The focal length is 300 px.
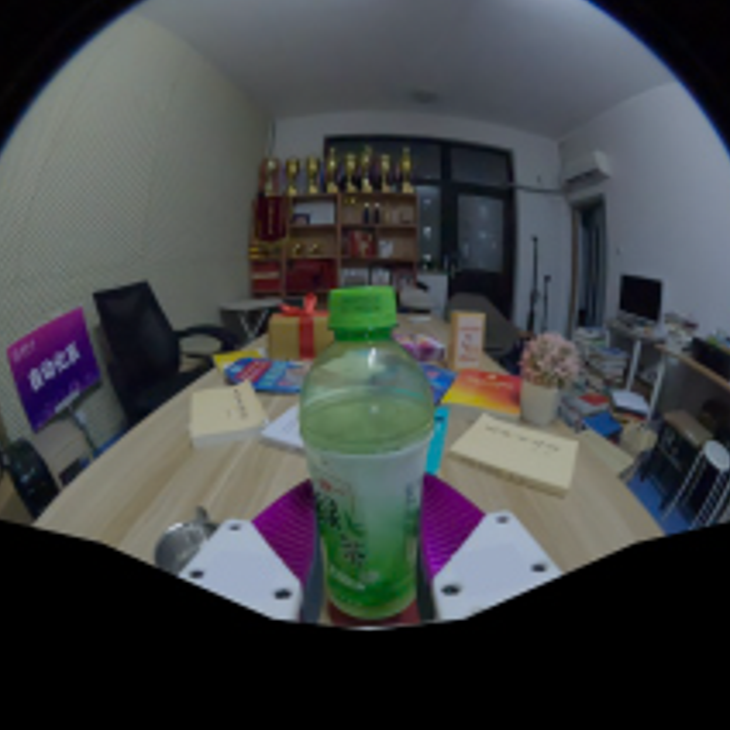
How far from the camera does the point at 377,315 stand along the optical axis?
99 millimetres

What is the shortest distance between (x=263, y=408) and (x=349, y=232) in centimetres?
253.1

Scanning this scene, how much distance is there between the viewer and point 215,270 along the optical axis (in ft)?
6.86

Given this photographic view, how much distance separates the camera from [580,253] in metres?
2.57

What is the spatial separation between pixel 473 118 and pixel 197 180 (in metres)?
2.80

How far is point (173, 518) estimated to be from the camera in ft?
0.75

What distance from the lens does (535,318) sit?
9.573 feet

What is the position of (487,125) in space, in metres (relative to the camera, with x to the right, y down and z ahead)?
(1.331, -2.614, 2.270)

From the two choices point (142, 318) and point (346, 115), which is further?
point (346, 115)

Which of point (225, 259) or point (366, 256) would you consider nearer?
point (225, 259)

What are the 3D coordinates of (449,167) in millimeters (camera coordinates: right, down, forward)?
(867, -2044, 2528)

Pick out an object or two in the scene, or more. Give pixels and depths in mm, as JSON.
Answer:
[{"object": "black chair", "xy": [136, 328], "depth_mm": 1103}, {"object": "cup", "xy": [545, 401], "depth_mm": 419}, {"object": "table", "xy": [156, 456], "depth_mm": 322}]

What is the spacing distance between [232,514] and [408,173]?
304.6 centimetres

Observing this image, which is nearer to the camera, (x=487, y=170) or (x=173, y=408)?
(x=173, y=408)

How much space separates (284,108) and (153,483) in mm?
3379

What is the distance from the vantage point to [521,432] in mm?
395

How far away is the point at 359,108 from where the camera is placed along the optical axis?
2216mm

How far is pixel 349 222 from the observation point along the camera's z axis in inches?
102.80
